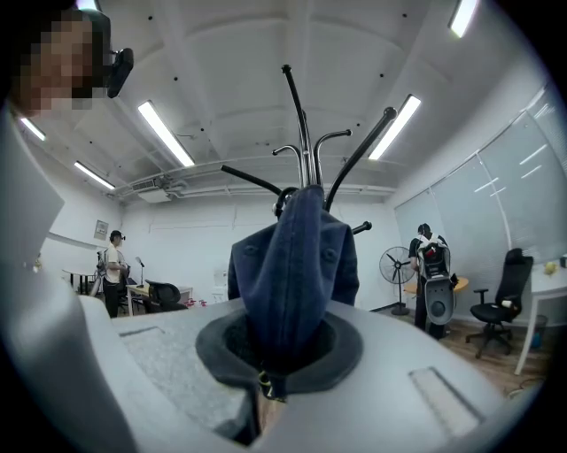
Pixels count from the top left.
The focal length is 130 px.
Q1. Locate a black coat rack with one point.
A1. <305, 149>

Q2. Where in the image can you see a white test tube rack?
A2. can't see any white test tube rack

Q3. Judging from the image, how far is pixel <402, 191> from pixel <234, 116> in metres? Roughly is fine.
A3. 4.0 metres

